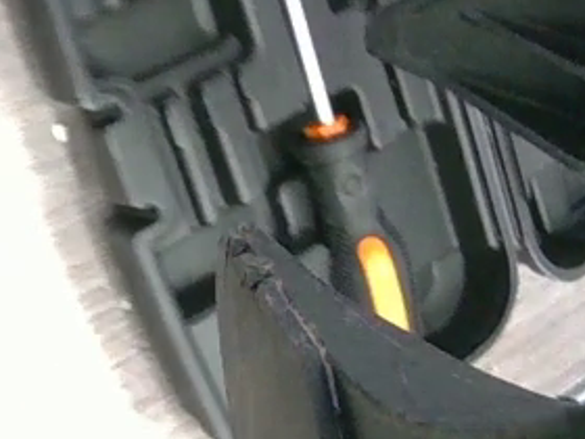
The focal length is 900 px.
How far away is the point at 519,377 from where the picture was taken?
1.415ft

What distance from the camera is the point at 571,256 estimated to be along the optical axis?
0.399 metres

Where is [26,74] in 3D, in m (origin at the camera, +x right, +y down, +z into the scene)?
(-0.082, -0.045, 0.269)

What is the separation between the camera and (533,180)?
39.5 centimetres

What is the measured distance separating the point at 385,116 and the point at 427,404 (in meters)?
0.263

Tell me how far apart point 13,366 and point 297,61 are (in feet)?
0.445

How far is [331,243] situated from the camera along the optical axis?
1.053ft

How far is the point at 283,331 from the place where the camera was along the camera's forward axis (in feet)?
0.317

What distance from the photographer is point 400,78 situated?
334mm

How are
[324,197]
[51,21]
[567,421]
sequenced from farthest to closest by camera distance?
1. [324,197]
2. [51,21]
3. [567,421]

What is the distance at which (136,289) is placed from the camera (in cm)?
28.1

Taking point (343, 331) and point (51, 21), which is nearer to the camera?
point (343, 331)

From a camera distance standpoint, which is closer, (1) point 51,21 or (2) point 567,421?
(2) point 567,421

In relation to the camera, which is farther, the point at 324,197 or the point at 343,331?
the point at 324,197

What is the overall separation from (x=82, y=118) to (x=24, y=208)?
34mm

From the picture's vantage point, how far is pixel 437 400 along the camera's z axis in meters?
0.078

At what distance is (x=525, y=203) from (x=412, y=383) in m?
0.300

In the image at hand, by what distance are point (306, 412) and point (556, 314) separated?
14.79 inches

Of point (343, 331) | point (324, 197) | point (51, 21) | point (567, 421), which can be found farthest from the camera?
point (324, 197)

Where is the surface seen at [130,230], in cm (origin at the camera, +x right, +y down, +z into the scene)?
(-4.9, 0.4, 27.0)

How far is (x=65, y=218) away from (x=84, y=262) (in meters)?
0.016

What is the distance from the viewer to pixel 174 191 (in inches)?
10.75

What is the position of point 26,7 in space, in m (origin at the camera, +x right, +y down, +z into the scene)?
(-0.078, -0.062, 0.253)
